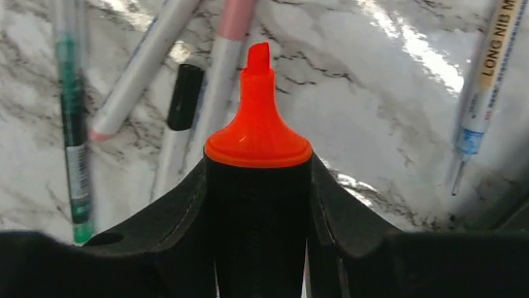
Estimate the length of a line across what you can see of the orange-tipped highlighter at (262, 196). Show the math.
Real span ≈ 2.5 cm
Endpoints: (209, 196), (307, 196)
Apparent span = 307 - 209 = 98 px
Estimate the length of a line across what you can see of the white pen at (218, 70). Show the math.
Real span ≈ 1.2 cm
Endpoints: (209, 68), (234, 75)
Apparent span = √((234 - 209)² + (75 - 68)²) = 26 px
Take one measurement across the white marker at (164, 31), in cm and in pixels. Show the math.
Real span ≈ 1.2 cm
Endpoints: (152, 23), (176, 39)
Apparent span = √((176 - 152)² + (39 - 23)²) = 29 px
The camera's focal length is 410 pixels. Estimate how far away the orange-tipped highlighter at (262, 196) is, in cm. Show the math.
Distance from the camera = focal length · real span / apparent span = 410 · 2.5 / 98 = 10.5 cm
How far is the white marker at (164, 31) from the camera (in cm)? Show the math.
Distance from the camera = focal length · real span / apparent span = 410 · 1.2 / 29 = 17.0 cm
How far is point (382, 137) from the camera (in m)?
0.194
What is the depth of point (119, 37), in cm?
19.2
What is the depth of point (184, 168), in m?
0.199
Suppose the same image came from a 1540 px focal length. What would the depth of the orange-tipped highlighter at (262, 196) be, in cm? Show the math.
Distance from the camera = focal length · real span / apparent span = 1540 · 2.5 / 98 = 39.3 cm
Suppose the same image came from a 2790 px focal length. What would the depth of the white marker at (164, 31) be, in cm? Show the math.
Distance from the camera = focal length · real span / apparent span = 2790 · 1.2 / 29 = 115.4 cm
